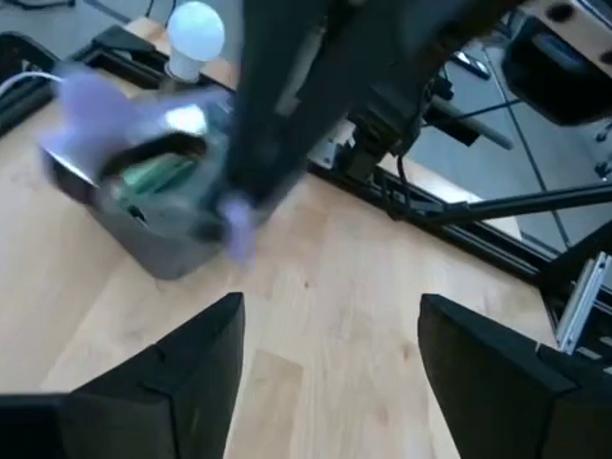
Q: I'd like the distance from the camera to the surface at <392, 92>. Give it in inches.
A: Approx. 19.7 in
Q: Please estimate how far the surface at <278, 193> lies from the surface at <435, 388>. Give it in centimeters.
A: Approx. 5.9 cm
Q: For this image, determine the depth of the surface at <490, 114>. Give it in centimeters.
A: Approx. 89.0 cm
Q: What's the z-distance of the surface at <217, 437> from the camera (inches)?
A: Approx. 3.2 in
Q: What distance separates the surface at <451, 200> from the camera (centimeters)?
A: Approx. 70.2 cm
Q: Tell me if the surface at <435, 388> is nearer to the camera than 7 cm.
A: No
